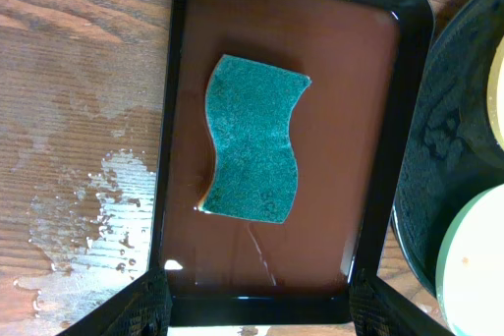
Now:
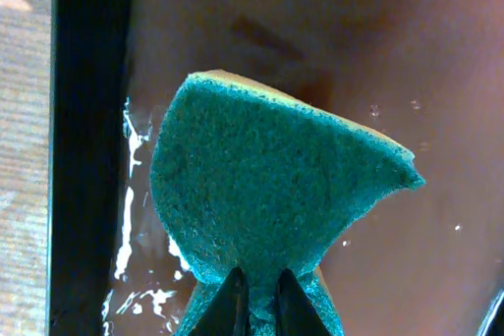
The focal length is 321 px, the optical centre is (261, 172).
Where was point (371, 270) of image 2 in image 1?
[305, 170]
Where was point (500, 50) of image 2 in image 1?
[348, 57]
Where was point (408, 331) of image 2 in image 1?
[327, 203]
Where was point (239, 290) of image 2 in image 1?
on the gripper
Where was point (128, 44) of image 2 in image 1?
[177, 58]
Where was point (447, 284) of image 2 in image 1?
[342, 174]
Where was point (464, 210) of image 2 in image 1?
[344, 134]
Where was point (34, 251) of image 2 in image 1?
[115, 179]
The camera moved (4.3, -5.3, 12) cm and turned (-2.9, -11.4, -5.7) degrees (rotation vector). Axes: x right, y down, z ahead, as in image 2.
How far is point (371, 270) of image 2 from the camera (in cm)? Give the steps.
Match in image 1: (305, 170)
Lens distortion: small
With the camera's turn undone = (305, 170) rotated by (2.9, 11.4, 5.7) degrees = (374, 161)
Disparity in y = 161 - 270 = -109 px
Pixels from centre = 161 - 172 = -11 px
Depth = (focal length · move down - pixels from centre · move ahead) / disparity = (321 · (-5.3) - (-11) · 12) / (-109) = (-1701.3 - (-132)) / (-109) = -1569.3 / (-109) = 14.4 cm
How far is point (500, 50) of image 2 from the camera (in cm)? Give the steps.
Match in image 1: (348, 57)
Lens distortion: small
With the camera's turn undone = (348, 57) rotated by (2.9, 11.4, 5.7) degrees = (438, 41)
Disparity in x = 438 - 500 = -62 px
Pixels from centre = 438 - 261 = 177 px
Depth = (focal length · move right - pixels from centre · move ahead) / disparity = (321 · 4.3 - 177 · 12) / (-62) = (1380.3 - 2124) / (-62) = -743.7 / (-62) = 12.0 cm
